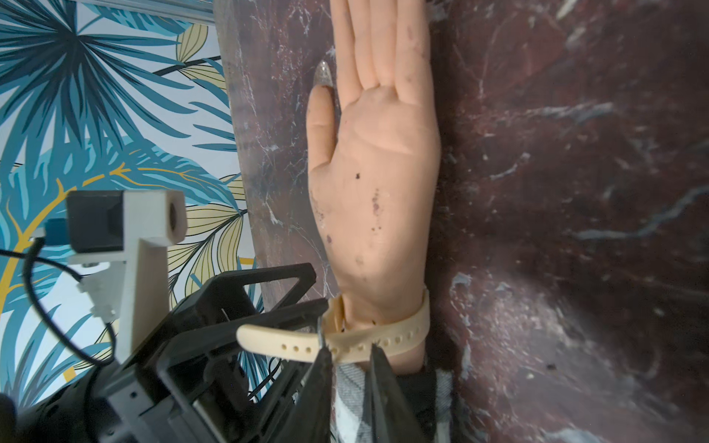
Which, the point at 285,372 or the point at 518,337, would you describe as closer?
the point at 518,337

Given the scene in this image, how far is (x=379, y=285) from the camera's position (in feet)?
0.371

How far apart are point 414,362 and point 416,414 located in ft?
0.206

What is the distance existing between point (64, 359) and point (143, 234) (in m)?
0.617

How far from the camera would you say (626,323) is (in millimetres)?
76

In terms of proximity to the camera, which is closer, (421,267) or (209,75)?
(421,267)

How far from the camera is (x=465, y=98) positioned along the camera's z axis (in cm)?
10.6

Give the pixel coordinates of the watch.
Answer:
[383,340]

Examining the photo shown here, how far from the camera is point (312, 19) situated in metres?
0.202

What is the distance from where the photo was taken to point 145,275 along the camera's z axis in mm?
141

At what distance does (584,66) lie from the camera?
74mm

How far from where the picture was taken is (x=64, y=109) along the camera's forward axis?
488 mm

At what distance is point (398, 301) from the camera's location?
116mm

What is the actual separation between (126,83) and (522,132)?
0.745 m

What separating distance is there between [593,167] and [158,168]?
71.0cm

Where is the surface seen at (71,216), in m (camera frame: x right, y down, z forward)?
(-0.143, 0.000, 0.128)

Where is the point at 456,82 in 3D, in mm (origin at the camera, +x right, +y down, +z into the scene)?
(47, -55, 109)

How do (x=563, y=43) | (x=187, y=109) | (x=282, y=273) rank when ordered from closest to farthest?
(x=563, y=43) → (x=282, y=273) → (x=187, y=109)
